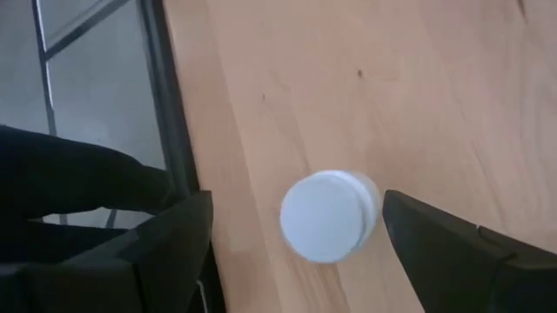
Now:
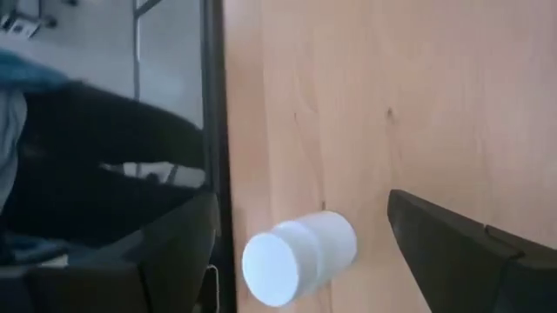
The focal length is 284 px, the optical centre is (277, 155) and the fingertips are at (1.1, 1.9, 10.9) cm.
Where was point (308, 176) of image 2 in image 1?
[288, 153]
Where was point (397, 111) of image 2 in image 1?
[365, 70]
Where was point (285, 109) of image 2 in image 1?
[250, 93]
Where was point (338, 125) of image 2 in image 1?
[310, 96]
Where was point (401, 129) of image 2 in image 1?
[374, 85]
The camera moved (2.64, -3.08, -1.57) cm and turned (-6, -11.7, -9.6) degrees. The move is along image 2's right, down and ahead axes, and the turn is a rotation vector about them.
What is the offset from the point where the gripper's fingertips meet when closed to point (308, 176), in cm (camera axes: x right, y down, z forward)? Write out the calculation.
Match in image 1: (288, 153)
Lens distortion: small
With the camera's turn undone = (288, 153) rotated by (6, 11.7, 9.6) degrees = (350, 130)
Disparity in y = 130 - 176 = -46 px
Pixels from centre = 130 - 155 = -25 px
Depth = (focal length × move down - pixels from centre × move ahead) / disparity = (284 × (-3.08) - (-25) × (-1.57)) / (-46) = (-874.72 - 39.25) / (-46) = -913.97 / (-46) = 19.9 cm
Right of the camera = (x - centre x) × depth / focal length = (308 - 277) × 19.9 / 284 = 2.2 cm
Down from the camera = (y - centre y) × depth / focal length = (176 - 155) × 19.9 / 284 = 1.5 cm
Offset = (right, down, depth) - fingertips = (2.2, 1.5, 19.9) - (1.1, 1.9, 10.9) = (1.1, -0.4, 9.0) cm
If I closed now, would that point be between the fingertips? no
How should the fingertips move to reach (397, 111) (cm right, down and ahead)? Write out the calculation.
Match in image 1: (365, 70)
Lens distortion: small
With the camera's turn undone = (365, 70) rotated by (6, 11.7, 9.6) degrees = (457, 50)
Disparity in y = 50 - 111 = -61 px
Pixels from centre = 50 - 155 = -105 px
Depth = (focal length × move down - pixels from centre × move ahead) / disparity = (284 × (-3.08) - (-105) × (-1.57)) / (-61) = (-874.72 - 164.85) / (-61) = -1039.57 / (-61) = 17.0 cm
Right of the camera = (x - centre x) × depth / focal length = (397 - 277) × 17.0 / 284 = 7.2 cm
Down from the camera = (y - centre y) × depth / focal length = (111 - 155) × 17.0 / 284 = -2.6 cm
Offset = (right, down, depth) - fingertips = (7.2, -2.6, 17.0) - (1.1, 1.9, 10.9) = (6.1, -4.5, 6.1) cm
If I closed now, would that point be between the fingertips? no
